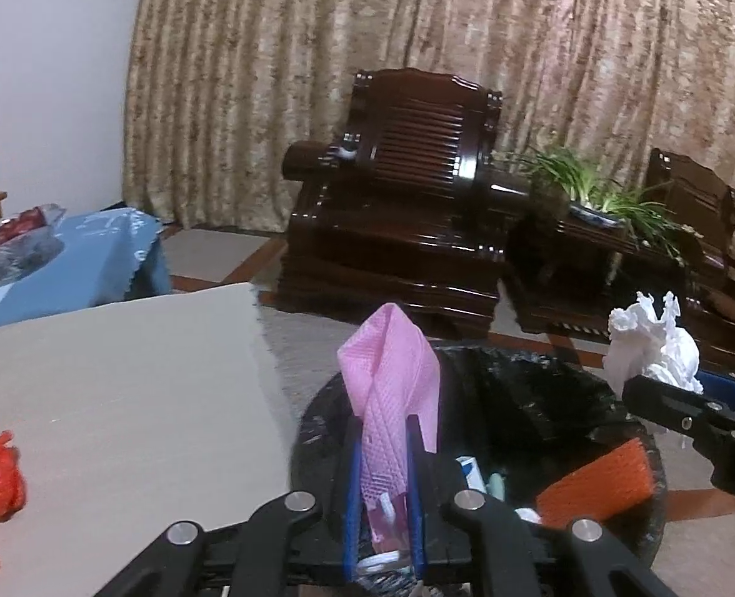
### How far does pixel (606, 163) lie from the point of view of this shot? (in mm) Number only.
1636

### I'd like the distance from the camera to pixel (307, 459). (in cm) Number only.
27

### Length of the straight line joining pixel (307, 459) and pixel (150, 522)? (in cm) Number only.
14

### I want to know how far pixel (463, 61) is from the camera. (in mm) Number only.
1604

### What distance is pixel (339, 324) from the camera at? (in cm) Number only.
142

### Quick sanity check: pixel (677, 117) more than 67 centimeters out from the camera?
Yes

